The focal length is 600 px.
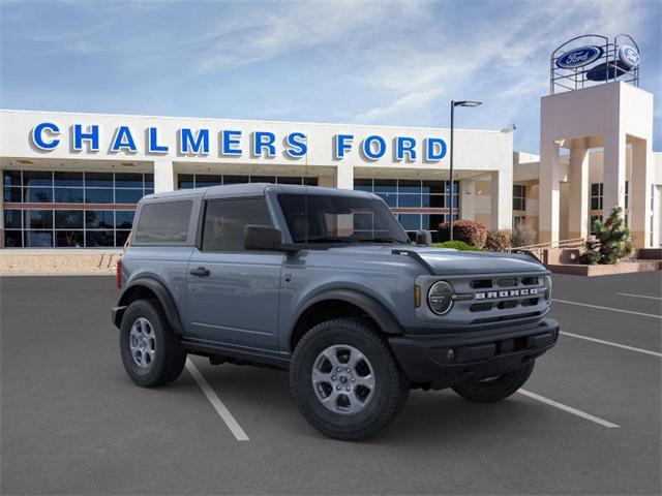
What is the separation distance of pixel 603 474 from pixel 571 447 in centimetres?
50

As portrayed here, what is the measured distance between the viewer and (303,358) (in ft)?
15.6

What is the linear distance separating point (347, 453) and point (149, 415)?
1.90 metres

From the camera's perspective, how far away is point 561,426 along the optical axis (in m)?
5.04

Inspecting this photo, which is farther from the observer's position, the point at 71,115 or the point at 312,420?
the point at 71,115

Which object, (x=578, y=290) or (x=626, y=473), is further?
(x=578, y=290)

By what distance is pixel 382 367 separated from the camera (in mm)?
4402

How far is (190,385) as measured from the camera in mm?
6340

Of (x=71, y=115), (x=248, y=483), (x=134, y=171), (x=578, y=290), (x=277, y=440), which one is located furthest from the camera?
(x=134, y=171)

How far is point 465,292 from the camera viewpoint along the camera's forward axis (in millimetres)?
4496

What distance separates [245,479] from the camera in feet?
12.7

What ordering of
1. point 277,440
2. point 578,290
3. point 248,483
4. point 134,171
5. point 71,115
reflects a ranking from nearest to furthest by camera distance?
point 248,483 → point 277,440 → point 578,290 → point 71,115 → point 134,171

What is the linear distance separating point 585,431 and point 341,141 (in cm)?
2985

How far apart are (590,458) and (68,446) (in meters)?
3.80

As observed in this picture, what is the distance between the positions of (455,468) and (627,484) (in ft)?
3.55

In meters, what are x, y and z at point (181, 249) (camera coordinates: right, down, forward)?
(-1.51, 0.02, 6.12)

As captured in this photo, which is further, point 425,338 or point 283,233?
point 283,233

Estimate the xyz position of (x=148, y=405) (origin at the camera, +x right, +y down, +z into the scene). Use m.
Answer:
(-1.69, 1.46, 5.57)

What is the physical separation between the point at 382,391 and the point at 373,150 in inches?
1204

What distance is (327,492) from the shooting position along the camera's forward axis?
146 inches

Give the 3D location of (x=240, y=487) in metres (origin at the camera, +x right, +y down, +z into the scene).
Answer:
(-0.56, 1.49, 3.77)

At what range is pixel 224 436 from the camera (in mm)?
4727

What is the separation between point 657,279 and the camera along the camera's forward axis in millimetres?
21594
